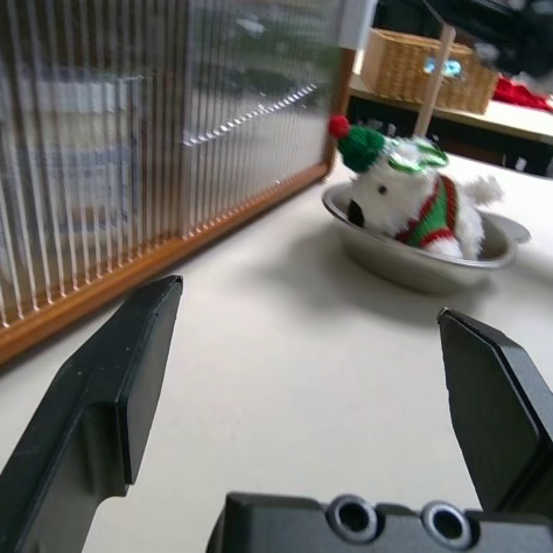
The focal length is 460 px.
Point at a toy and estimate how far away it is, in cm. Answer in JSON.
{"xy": [410, 203], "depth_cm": 32.5}
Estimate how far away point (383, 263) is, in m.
0.334
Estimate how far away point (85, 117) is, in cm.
21.0
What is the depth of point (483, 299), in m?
0.358
